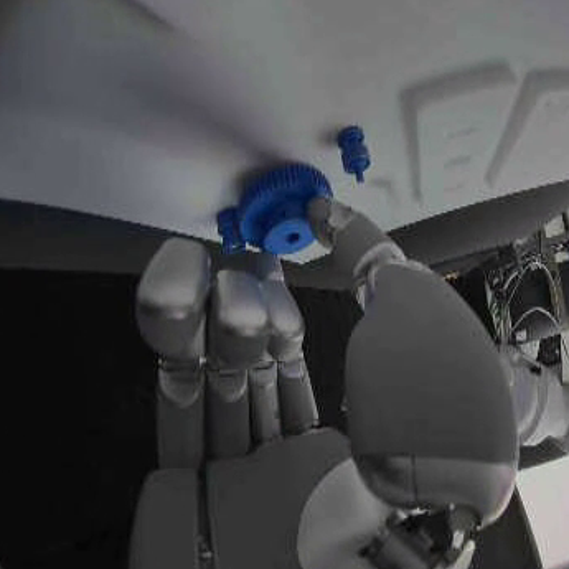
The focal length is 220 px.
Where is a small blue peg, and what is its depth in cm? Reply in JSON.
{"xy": [353, 150], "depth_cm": 9.5}
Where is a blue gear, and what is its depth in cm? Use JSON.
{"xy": [277, 205], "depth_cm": 12.2}
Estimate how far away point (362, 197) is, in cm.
16.2
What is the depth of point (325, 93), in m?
0.07
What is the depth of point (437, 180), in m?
0.14
